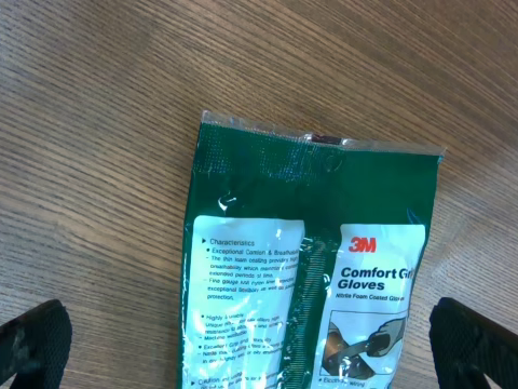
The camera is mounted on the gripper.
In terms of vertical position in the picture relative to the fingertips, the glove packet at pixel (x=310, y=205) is further up.
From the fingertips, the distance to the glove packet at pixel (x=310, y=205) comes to 8.1 cm.
